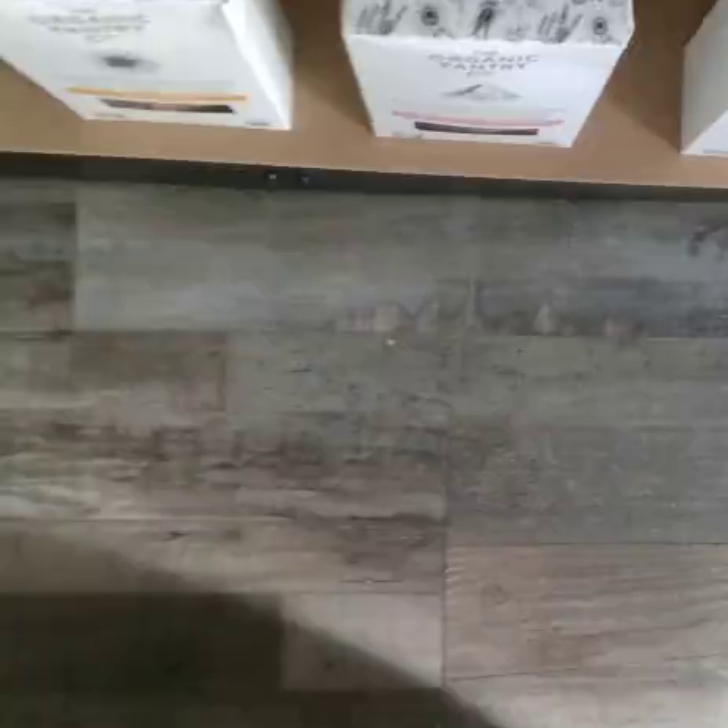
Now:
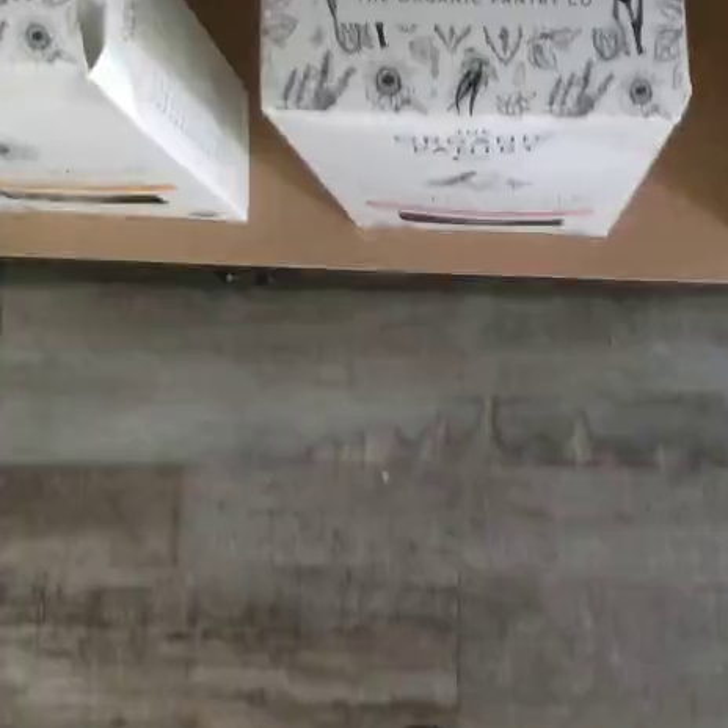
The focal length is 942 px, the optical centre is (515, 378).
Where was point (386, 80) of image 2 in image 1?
[428, 15]
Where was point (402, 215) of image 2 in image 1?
[416, 125]
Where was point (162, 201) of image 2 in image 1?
[231, 111]
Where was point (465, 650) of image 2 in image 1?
[455, 477]
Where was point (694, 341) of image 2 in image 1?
[636, 237]
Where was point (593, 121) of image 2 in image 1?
[568, 46]
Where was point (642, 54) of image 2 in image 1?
[601, 0]
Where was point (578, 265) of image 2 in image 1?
[547, 170]
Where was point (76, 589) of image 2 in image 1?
[140, 429]
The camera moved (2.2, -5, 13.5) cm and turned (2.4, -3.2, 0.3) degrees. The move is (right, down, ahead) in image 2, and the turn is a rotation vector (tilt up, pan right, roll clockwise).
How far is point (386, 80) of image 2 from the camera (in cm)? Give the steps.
Same point in image 1: (428, 15)
Lens distortion: small
With the camera's turn undone = (428, 15) rotated by (-2.4, 3.2, -0.3) degrees = (480, 61)
Parallax in x = 480 − 386 = 94 px
Pixels from centre = 480 − 515 = -35 px
Depth = (focal length × move right − pixels from centre × move ahead) ÷ parallax = (942 × 2.2 − (-35) × 13.5) ÷ 94 = (2072.4 − (-472.5)) ÷ 94 = 2544.9 ÷ 94 = 27.1 cm
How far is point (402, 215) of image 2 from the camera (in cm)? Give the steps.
Same point in image 1: (416, 125)
Lens distortion: small
With the camera's turn undone = (416, 125) rotated by (-2.4, 3.2, -0.3) degrees = (468, 168)
Parallax in x = 468 − 402 = 66 px
Pixels from centre = 468 − 515 = -47 px
Depth = (focal length × move right − pixels from centre × move ahead) ÷ parallax = (942 × 2.2 − (-47) × 13.5) ÷ 66 = (2072.4 − (-634.5)) ÷ 66 = 2706.9 ÷ 66 = 41.0 cm
